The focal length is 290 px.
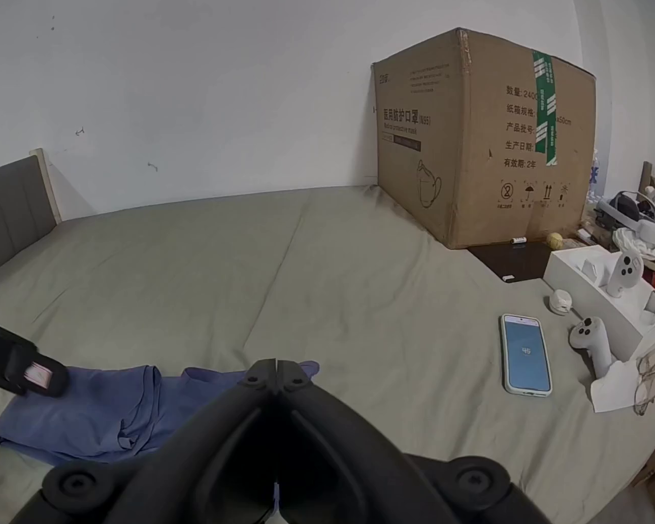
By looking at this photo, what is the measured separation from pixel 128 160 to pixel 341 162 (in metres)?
0.902

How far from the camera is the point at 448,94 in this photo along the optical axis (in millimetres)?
546

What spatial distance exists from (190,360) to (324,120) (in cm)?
99.0

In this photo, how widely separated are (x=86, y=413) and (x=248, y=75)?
1.117 meters

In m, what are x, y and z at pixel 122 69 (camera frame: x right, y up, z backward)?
(-0.782, 0.770, -0.763)

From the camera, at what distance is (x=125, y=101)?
833mm

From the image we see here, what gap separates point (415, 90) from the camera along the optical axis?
691 millimetres

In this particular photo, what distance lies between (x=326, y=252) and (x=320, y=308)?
20.1cm

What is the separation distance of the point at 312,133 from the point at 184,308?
85.9 cm

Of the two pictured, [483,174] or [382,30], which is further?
[382,30]

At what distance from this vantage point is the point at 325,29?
86.4 centimetres

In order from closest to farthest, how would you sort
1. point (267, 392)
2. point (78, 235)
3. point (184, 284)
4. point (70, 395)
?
point (267, 392) → point (70, 395) → point (184, 284) → point (78, 235)

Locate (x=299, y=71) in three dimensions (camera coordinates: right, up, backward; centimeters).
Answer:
(-8.0, 71.4, -93.1)

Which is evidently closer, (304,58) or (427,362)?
(427,362)

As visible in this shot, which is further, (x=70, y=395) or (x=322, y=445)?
(x=70, y=395)

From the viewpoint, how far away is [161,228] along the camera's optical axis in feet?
2.628

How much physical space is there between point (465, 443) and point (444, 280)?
1.083 ft

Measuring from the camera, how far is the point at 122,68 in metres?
0.761

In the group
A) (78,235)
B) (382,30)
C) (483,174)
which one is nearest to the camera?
(483,174)

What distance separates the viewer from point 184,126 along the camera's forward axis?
0.944 metres

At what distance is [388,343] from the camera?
1.329 feet

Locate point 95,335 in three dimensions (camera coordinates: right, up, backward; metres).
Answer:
(-0.386, -0.136, -0.372)

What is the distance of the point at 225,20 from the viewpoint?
0.773 m
